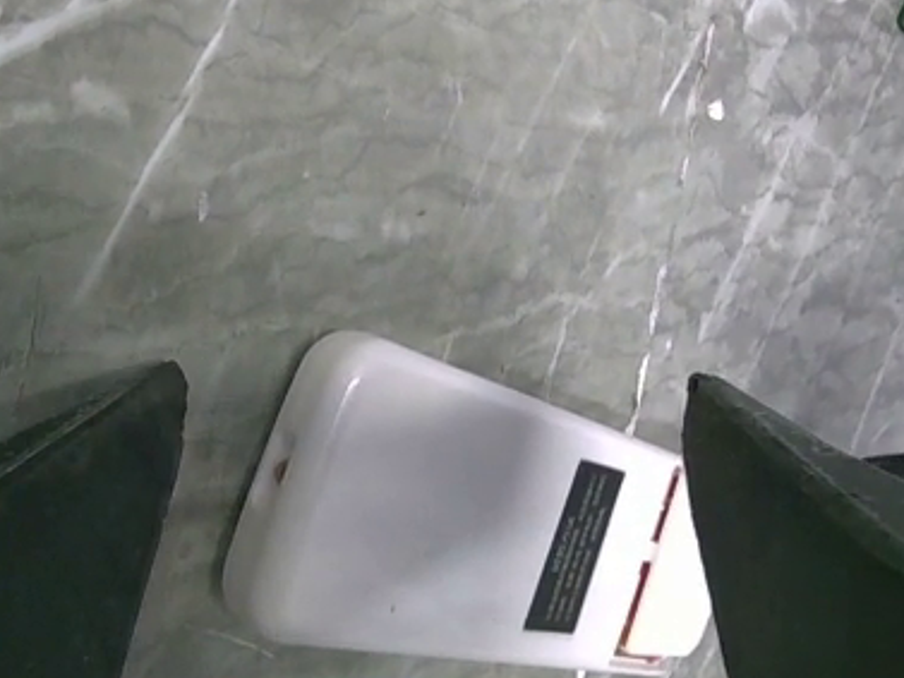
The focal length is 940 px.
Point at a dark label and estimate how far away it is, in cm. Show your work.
Location: (598, 482)
Endpoints: (548, 631), (601, 466)
Apparent size = √((601 − 548)² + (631 − 466)²) = 173 px
Actual size ≈ 3.6 cm
Distance = focal length × actual size ÷ apparent size = 940 × 3.6 ÷ 173 = 19.6 cm
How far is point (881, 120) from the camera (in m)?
0.301
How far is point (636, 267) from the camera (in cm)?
22.8
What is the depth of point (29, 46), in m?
0.132
